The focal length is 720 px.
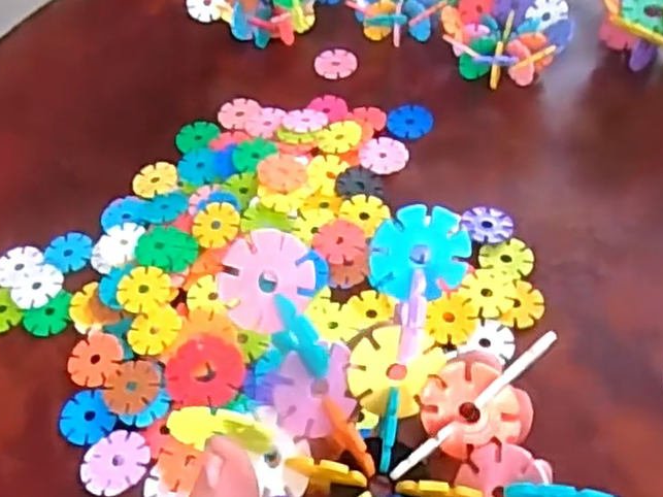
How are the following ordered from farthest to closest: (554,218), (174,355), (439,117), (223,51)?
(223,51) → (439,117) → (554,218) → (174,355)

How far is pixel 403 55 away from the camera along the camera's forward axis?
55.8 cm

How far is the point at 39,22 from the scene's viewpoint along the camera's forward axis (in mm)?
617

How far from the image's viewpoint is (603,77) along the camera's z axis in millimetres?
530

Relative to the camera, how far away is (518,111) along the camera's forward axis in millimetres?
518

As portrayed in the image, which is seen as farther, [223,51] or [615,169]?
[223,51]

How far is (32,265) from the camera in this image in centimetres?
45.9

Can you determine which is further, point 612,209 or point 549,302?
point 612,209

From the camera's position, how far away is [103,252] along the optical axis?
0.457 m

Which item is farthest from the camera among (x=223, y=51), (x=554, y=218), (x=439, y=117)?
(x=223, y=51)

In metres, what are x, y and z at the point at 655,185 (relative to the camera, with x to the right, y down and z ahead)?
(0.210, -0.041, 0.474)

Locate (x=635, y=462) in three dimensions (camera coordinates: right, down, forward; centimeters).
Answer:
(14.7, 10.4, 35.4)

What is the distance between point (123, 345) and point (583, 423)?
252 mm

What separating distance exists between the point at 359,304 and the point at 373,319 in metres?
0.012

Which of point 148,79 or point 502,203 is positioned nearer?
point 502,203

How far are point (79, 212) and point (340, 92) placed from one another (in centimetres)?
20.7

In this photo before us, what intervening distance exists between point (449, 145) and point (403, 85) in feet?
0.226

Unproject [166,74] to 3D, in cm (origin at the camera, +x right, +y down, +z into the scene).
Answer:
(-13.1, -13.8, 56.7)

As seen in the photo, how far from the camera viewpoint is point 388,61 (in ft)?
1.817

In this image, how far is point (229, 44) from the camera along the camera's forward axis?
58.4 cm

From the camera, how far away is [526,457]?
0.220m

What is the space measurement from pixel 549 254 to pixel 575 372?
0.086 metres

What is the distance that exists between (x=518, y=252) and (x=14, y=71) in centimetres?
42.3
